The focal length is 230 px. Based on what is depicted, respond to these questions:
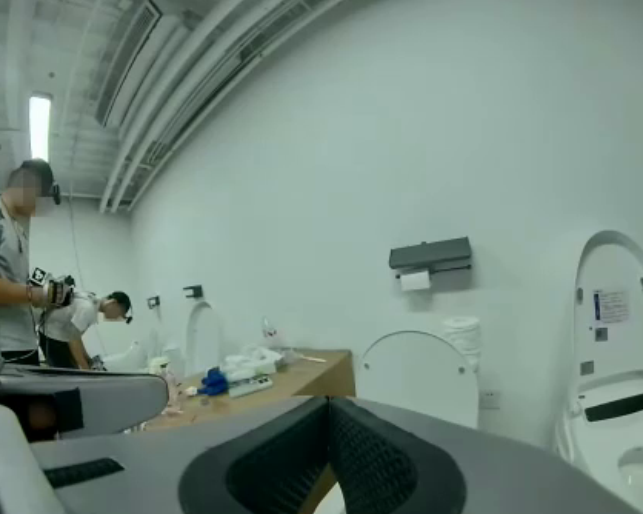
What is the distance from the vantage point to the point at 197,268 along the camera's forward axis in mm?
1763

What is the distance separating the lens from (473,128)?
715 mm

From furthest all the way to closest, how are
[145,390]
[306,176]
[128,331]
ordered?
[128,331] → [306,176] → [145,390]

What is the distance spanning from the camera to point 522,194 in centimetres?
63.3

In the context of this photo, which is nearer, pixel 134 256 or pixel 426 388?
pixel 426 388

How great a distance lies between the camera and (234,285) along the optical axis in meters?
1.470

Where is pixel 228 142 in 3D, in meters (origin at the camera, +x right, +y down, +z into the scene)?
(-0.649, -0.810, 1.522)

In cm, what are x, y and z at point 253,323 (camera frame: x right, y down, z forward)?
(-42.6, 40.7, 137.4)

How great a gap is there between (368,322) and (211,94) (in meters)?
2.061

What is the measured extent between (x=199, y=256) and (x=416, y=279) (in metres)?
1.615

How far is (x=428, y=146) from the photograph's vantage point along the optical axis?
812mm

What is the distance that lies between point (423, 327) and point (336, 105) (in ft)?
3.511

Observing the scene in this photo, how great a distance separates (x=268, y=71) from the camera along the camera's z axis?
1325 millimetres

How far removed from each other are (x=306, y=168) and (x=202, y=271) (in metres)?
1.171

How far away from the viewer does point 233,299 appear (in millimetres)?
1485

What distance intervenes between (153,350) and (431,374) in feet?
7.405

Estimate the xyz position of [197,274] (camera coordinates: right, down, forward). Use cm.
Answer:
(-100.1, 12.8, 176.7)

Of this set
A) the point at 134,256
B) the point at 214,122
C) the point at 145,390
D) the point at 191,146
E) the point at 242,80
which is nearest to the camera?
the point at 145,390

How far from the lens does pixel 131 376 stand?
125mm

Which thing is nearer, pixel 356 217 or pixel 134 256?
pixel 356 217

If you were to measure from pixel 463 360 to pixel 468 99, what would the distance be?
36.07 inches

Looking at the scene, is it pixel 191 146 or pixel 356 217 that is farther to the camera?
pixel 191 146

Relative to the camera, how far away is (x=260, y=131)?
4.363ft
